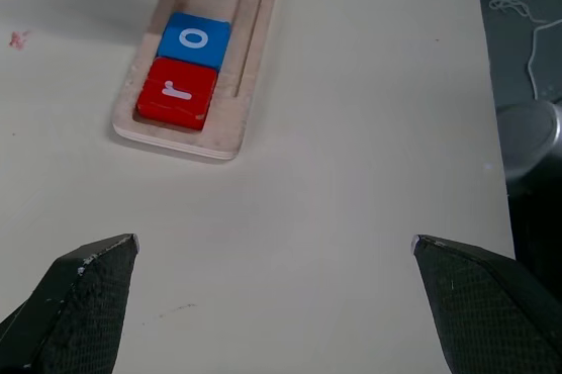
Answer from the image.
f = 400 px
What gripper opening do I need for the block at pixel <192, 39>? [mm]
31 mm
